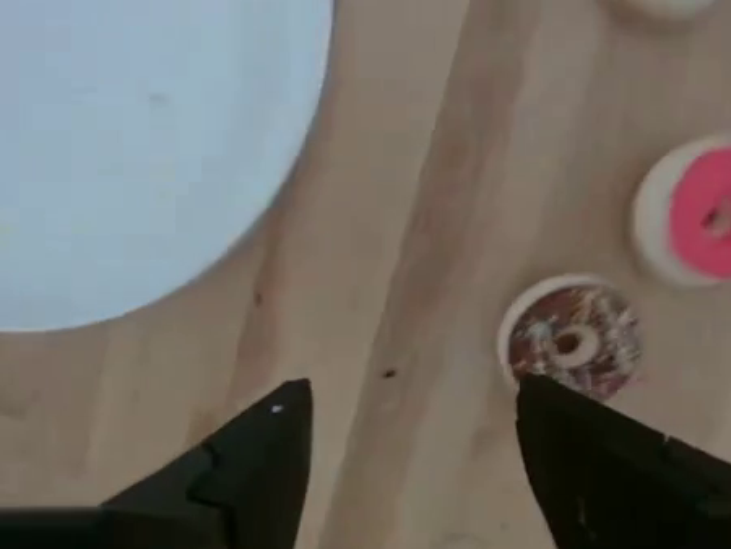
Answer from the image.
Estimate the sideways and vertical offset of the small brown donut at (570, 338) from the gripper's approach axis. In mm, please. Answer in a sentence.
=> To center the small brown donut at (570, 338) on the tool axis, the gripper moves 70 millimeters right and 29 millimeters down.
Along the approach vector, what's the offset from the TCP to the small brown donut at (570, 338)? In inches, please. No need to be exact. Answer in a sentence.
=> Only counting the approach direction, the small brown donut at (570, 338) is forward of the fingertip plane by 3 inches.
